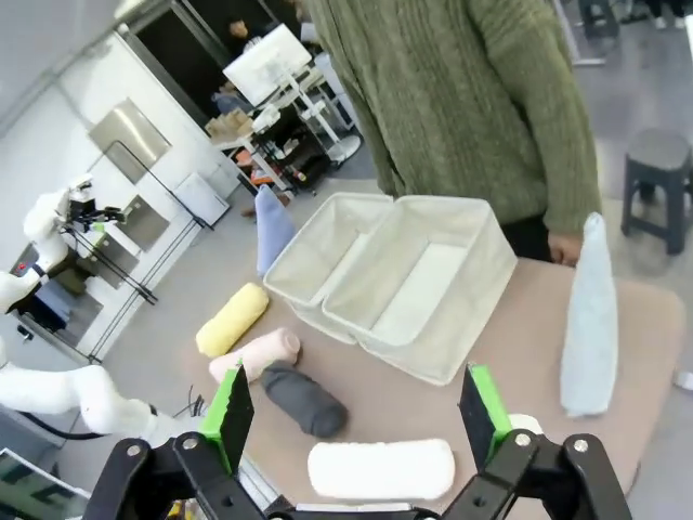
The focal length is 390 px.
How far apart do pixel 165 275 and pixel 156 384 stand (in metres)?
1.692

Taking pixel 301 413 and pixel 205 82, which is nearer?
pixel 301 413

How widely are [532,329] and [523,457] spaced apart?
0.555 m

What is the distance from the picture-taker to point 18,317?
3.141m

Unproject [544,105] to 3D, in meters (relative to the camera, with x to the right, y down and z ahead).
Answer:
(0.280, -0.237, 0.492)

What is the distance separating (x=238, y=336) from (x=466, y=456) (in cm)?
67.3

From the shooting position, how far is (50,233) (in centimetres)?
86.5

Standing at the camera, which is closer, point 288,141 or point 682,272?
point 682,272

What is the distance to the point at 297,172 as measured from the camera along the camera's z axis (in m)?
3.205

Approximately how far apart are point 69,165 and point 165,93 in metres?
1.384

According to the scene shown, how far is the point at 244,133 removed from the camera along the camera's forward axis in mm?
3217

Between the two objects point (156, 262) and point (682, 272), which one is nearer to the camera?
point (682, 272)

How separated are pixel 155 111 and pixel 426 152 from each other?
431.6cm

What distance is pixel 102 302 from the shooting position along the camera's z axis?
3746 mm

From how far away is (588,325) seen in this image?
16.81 inches

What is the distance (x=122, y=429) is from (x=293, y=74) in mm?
3280

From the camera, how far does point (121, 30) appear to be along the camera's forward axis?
3.399m

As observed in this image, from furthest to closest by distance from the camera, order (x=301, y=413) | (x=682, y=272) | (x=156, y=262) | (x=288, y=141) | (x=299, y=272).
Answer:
(x=156, y=262), (x=288, y=141), (x=682, y=272), (x=299, y=272), (x=301, y=413)

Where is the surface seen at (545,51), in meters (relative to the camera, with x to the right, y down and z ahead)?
(0.271, -0.304, 0.446)

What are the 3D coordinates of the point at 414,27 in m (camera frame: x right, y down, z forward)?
(0.097, -0.372, 0.525)

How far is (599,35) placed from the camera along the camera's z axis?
2.590 m

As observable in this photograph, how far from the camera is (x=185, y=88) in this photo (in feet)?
13.410

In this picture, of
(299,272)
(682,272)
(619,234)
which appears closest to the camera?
(299,272)
